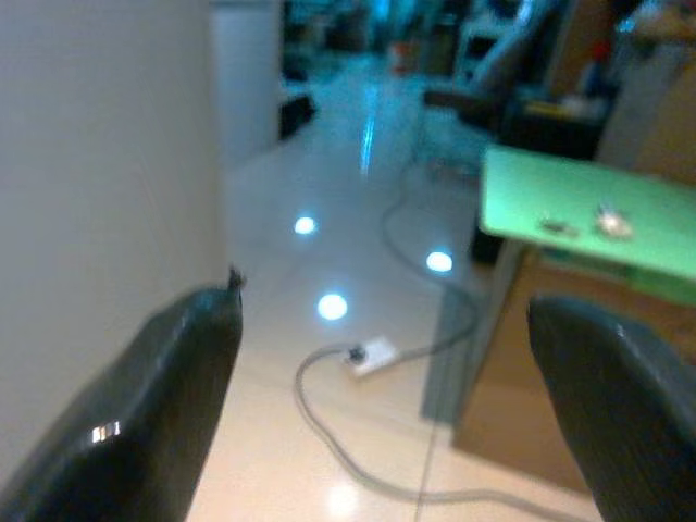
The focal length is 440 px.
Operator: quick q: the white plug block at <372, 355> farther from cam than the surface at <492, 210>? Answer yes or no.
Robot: Yes.
